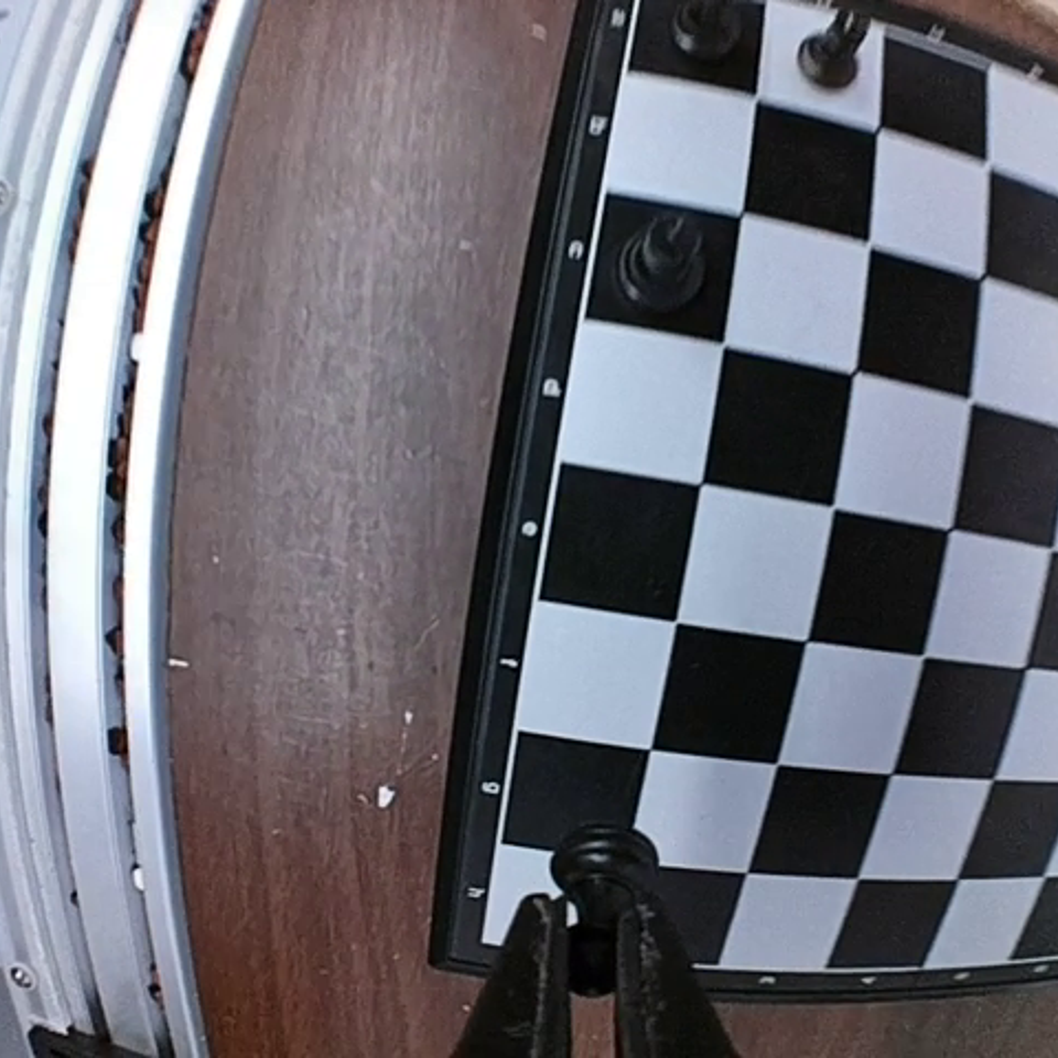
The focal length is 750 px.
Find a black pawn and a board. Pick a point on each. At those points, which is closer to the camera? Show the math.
Black pawn: at (662, 258), depth: about 14.6 cm
Board: at (858, 583), depth: about 16.7 cm
Comparison: 14.6 < 16.7
Closer: black pawn
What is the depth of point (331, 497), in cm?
18.2
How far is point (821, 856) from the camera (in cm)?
17.4
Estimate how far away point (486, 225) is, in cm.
17.6
